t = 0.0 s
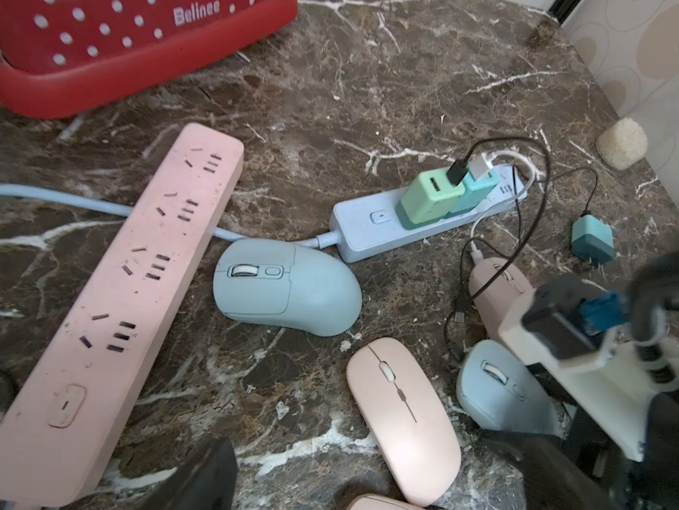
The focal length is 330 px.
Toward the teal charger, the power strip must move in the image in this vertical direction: up.
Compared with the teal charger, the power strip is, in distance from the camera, closer.
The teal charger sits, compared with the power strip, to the right in the photo.
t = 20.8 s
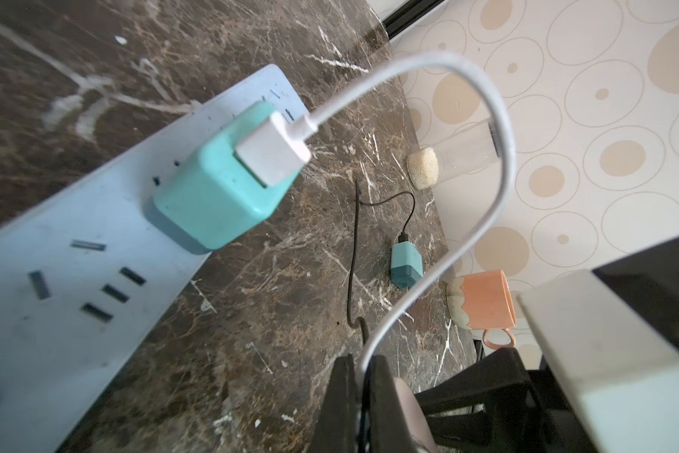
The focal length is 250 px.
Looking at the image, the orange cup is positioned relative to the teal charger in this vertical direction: down.
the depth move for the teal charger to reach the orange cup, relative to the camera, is farther
